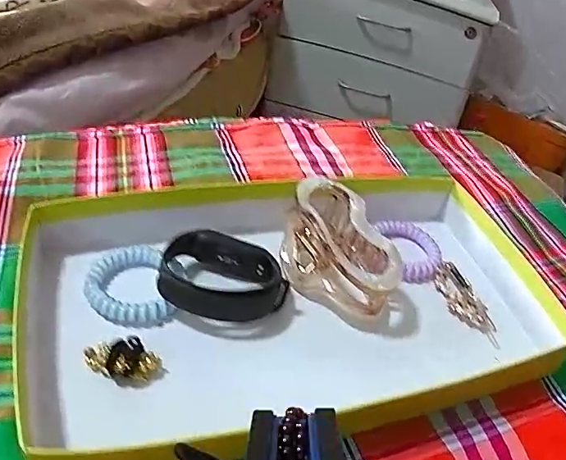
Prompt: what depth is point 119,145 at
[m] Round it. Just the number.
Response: 0.37

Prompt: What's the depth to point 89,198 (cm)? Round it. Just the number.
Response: 27

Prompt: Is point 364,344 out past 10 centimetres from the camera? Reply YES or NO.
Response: YES

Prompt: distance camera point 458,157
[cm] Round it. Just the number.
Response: 44

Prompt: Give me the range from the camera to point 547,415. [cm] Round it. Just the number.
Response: 24

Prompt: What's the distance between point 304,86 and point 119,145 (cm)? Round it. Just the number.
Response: 67

